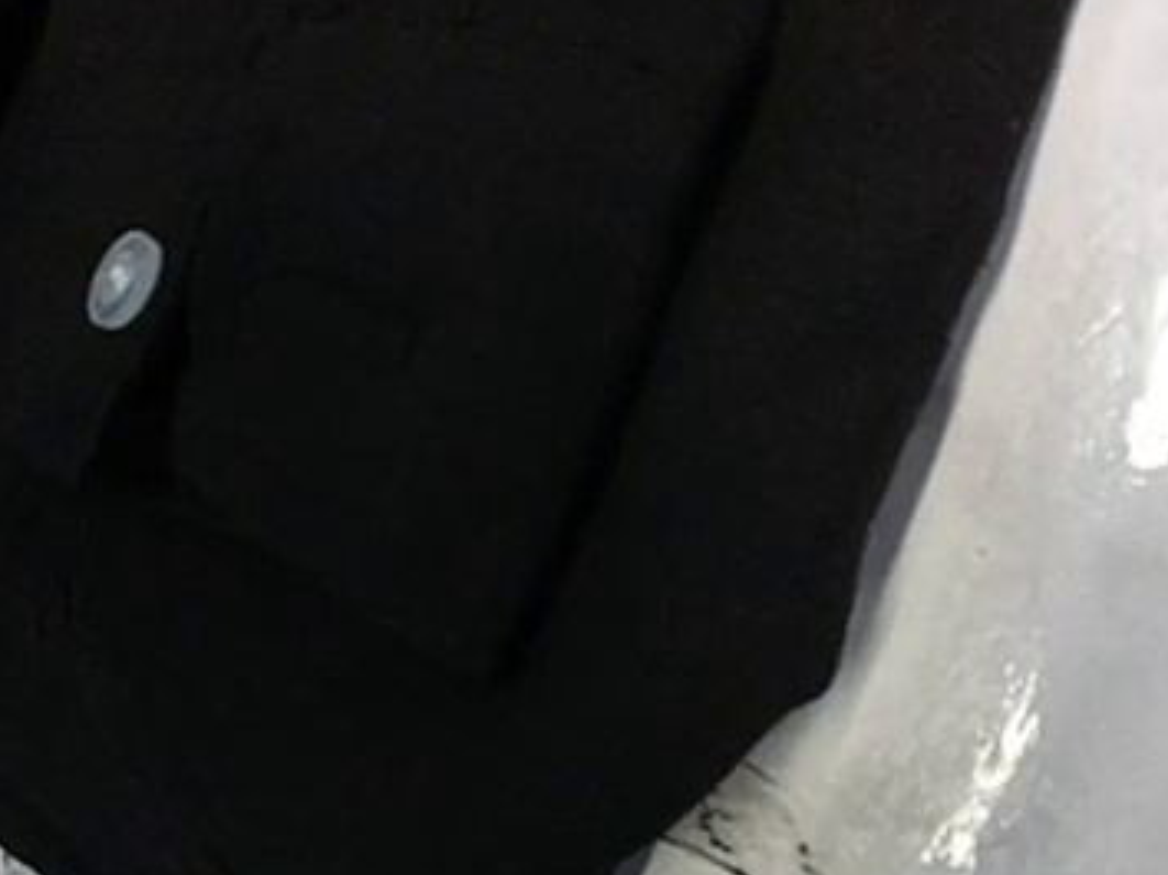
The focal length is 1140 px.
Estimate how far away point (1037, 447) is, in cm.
9.0
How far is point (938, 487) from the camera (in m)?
0.096
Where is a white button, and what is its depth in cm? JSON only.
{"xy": [127, 279], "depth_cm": 12.0}
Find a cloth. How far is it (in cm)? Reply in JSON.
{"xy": [559, 113], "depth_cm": 9.3}
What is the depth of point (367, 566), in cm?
9.9
